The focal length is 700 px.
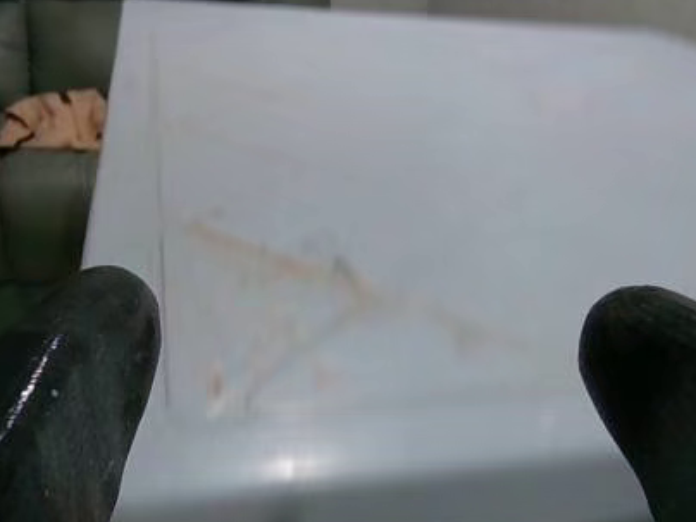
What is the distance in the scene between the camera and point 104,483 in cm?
8.1

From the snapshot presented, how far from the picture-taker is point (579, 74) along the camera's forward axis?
0.75 metres

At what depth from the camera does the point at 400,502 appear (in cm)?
21.9

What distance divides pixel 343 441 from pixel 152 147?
26.2 centimetres

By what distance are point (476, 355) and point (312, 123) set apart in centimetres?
27.1

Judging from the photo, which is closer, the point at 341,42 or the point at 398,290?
the point at 398,290

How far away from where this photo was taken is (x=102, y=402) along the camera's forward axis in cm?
7.9

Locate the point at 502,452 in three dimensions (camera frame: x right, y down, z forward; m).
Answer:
(0.051, 0.063, 0.231)

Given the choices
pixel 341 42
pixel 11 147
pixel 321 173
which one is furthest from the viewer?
pixel 11 147

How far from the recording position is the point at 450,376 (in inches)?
10.24

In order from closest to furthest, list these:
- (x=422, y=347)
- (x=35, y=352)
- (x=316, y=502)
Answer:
(x=35, y=352) → (x=316, y=502) → (x=422, y=347)

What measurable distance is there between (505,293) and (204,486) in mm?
171

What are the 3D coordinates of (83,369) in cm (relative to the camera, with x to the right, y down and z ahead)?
(-2.8, 1.2, 7.3)

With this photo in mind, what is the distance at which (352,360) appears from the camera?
26.1 cm

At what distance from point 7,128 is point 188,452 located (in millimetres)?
1035

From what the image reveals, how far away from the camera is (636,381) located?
89 mm

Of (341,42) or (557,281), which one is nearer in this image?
(557,281)

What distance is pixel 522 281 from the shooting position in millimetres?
327

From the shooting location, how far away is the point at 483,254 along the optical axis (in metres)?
0.35

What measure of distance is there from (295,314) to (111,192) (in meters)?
0.14

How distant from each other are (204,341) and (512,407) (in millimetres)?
114

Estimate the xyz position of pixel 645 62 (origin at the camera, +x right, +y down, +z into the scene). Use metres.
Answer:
(0.346, -0.231, 0.814)

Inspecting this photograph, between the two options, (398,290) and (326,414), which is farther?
(398,290)
